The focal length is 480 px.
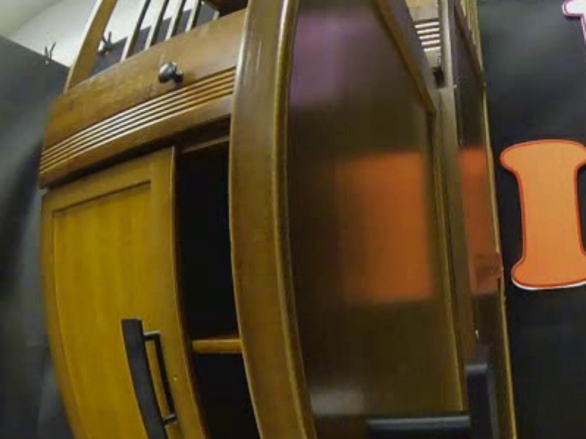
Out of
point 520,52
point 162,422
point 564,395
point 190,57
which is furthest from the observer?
point 520,52

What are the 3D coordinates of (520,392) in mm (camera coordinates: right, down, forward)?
(430, 389, 782)

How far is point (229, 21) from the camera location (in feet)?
1.645

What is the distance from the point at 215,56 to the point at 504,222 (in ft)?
2.142

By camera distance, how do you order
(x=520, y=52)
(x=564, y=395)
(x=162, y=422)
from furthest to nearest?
1. (x=520, y=52)
2. (x=564, y=395)
3. (x=162, y=422)

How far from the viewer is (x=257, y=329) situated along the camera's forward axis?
0.135 meters

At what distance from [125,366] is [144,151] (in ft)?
0.892

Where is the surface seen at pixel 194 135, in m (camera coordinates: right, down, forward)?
(-0.110, -0.099, 0.489)

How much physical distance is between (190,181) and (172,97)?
0.109m

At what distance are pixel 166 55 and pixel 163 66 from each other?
0.049 meters

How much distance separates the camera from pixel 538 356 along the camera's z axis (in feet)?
2.551

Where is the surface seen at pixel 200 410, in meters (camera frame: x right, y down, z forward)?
(-0.116, 0.219, 0.469)

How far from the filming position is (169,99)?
510 mm

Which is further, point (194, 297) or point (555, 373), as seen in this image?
point (555, 373)

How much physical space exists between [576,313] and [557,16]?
0.772m

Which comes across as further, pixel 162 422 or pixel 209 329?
pixel 209 329

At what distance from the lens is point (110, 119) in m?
0.558

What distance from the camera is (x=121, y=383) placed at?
1.729ft

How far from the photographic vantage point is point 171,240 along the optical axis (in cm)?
49.4

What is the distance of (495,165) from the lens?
34.45 inches

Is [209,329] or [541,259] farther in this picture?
[541,259]

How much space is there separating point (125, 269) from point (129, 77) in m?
0.263

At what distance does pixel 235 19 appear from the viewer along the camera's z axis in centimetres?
49.8
